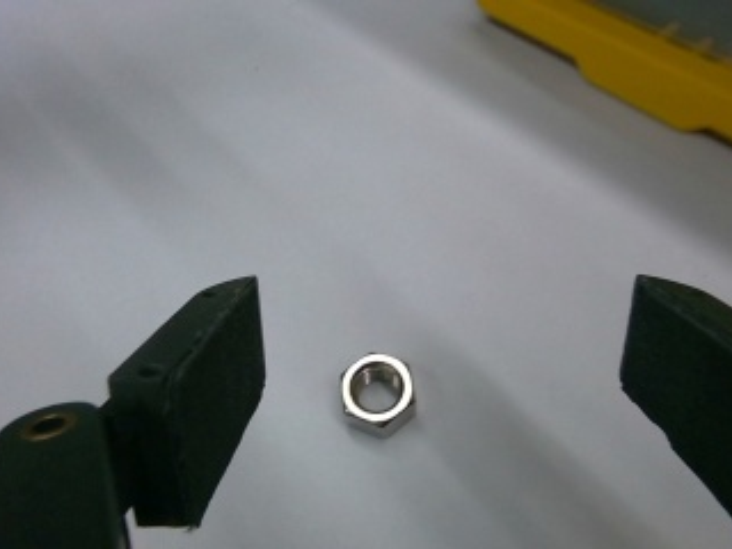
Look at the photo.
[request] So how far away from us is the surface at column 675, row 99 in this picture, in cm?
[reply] 19.1cm
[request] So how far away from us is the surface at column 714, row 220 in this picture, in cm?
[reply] 17.2cm
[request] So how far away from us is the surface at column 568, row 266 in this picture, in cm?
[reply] 16.8cm
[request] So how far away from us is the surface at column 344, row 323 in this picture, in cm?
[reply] 16.4cm
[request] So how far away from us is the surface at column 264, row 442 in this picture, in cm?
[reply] 14.5cm
